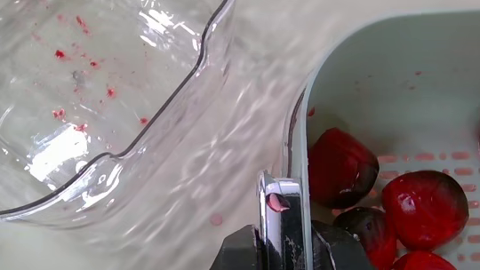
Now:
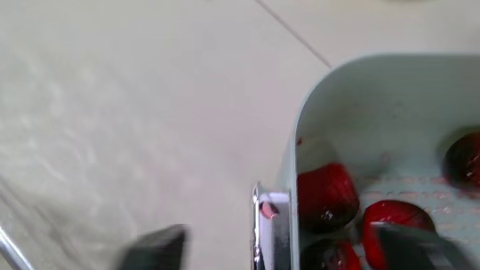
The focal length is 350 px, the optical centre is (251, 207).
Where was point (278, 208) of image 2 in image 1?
moved
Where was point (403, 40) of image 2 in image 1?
out of view
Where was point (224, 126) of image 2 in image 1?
out of view
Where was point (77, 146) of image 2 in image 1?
out of view
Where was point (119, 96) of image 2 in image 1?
out of view
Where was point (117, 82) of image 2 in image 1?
out of view
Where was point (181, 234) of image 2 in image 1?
on the gripper
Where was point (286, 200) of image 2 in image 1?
moved
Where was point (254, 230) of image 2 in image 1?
moved
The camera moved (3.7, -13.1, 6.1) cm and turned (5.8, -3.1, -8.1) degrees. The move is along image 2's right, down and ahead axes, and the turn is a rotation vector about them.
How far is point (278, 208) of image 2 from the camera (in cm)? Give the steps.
In image 1: it moved, so can't triangulate
Depth by eye ≈ 10.5 cm
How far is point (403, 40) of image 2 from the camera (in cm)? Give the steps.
In image 1: out of view, so can't triangulate
Depth by eye ≈ 19.3 cm
